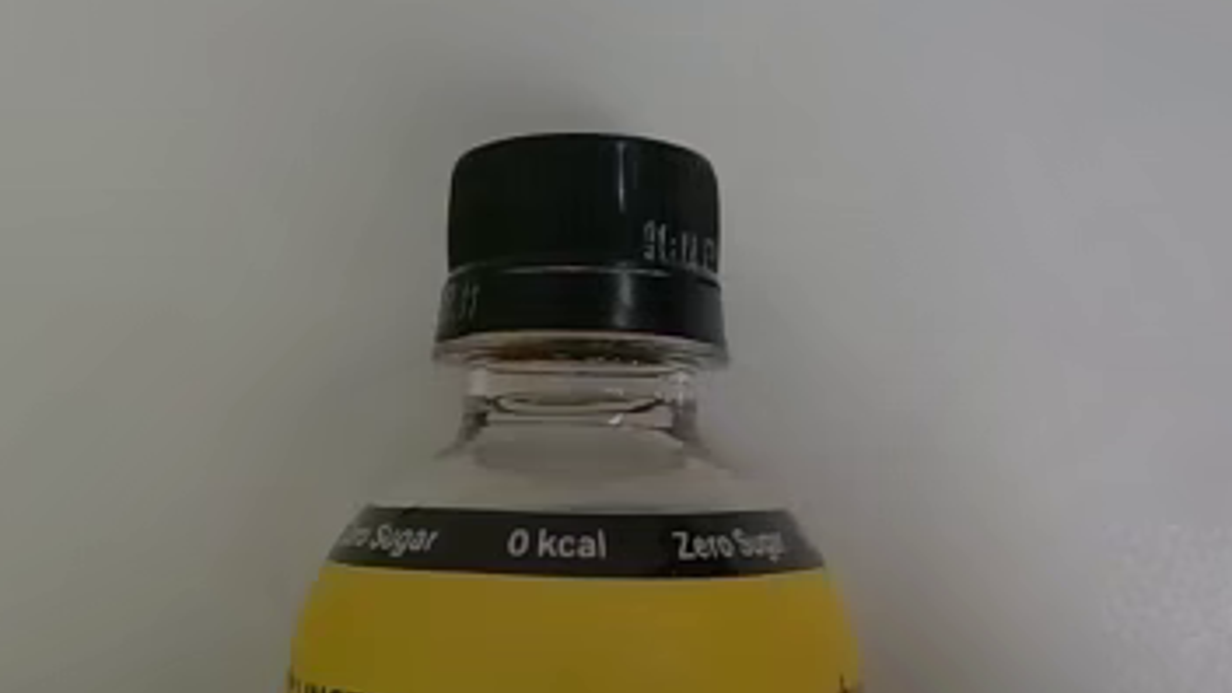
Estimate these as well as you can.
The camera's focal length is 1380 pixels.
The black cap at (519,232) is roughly 2.8cm across.
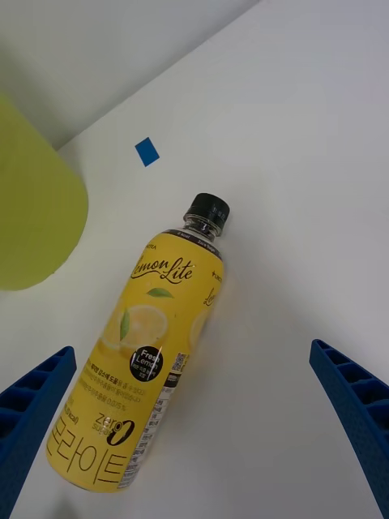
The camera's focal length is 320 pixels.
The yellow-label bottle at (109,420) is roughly 5.9cm across.
